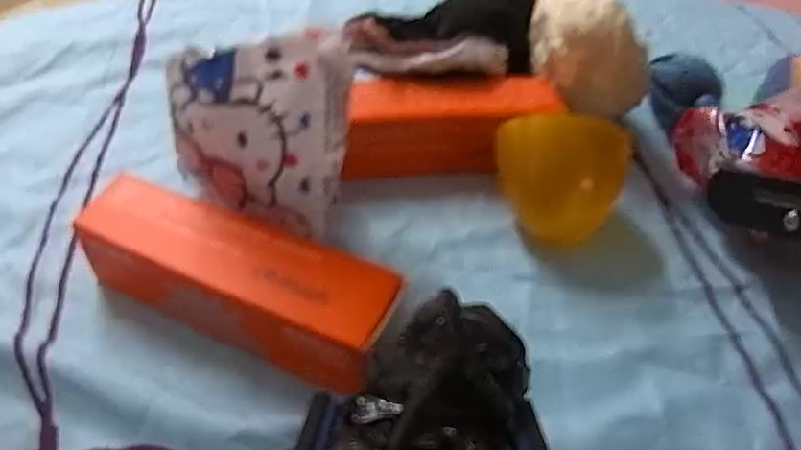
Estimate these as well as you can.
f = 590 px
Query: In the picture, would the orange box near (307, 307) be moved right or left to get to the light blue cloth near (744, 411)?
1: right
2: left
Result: 1
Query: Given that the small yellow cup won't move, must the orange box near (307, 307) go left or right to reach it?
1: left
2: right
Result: 2
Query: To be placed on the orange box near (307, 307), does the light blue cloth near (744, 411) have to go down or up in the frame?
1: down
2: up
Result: 2
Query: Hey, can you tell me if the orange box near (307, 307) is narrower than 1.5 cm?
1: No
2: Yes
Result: 1
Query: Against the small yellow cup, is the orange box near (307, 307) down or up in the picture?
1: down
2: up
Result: 1
